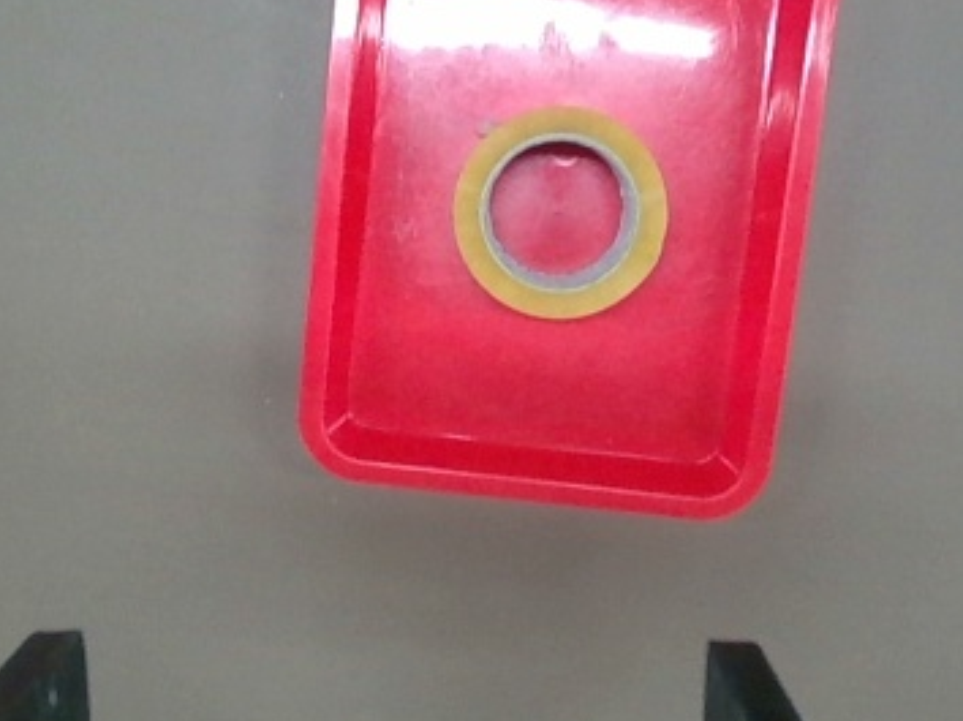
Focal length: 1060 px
Left or right: which way must the jaws travel to line up with the tape at (561, 297)?
Right.

How far is the tape at (561, 297) displaced vertically from the end effector's aim, in the end effector frame in centimetres?
Up by 0.5 centimetres.

distance from fingertips to the tray at (417, 374) in centimetres?
Around 44.9 centimetres.

Suppose you drive the end effector forward by 20 centimetres. Would you still come up short of the tape at (561, 297)?
Yes.

